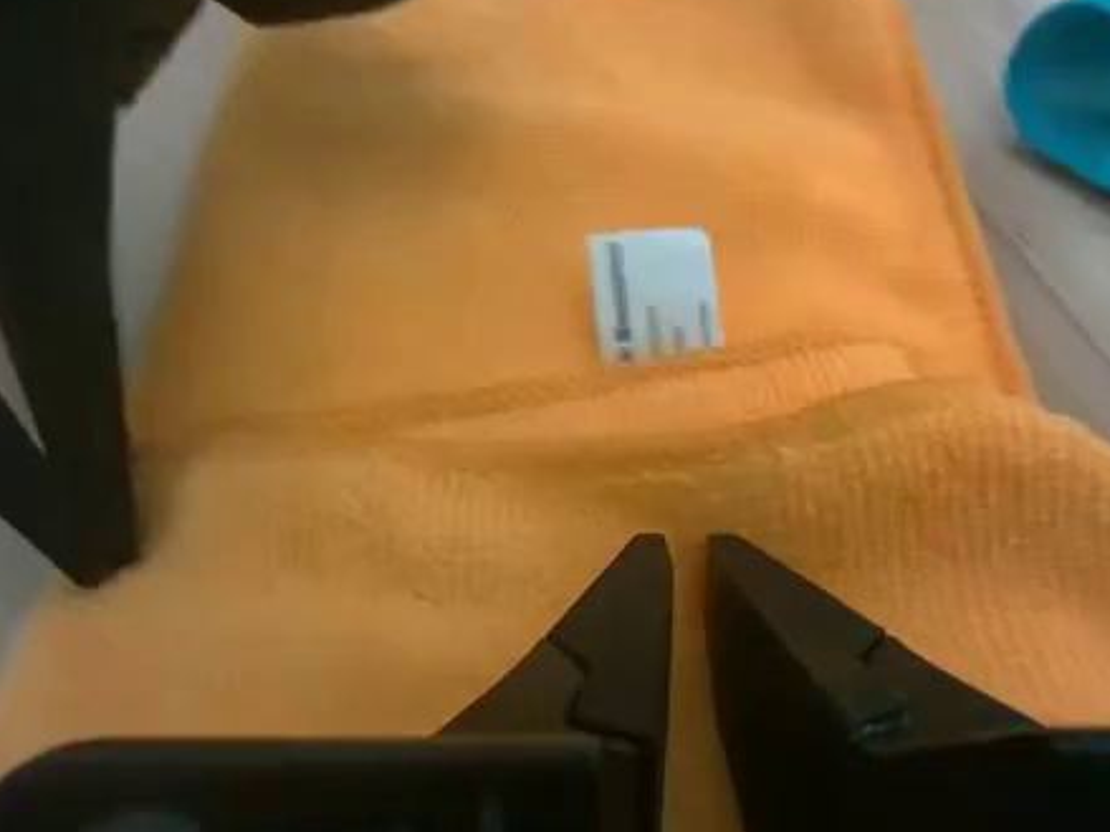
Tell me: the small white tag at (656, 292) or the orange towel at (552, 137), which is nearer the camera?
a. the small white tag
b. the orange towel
a
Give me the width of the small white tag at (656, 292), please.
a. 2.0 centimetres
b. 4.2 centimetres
a
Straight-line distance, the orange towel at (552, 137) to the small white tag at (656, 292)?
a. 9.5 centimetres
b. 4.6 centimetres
b
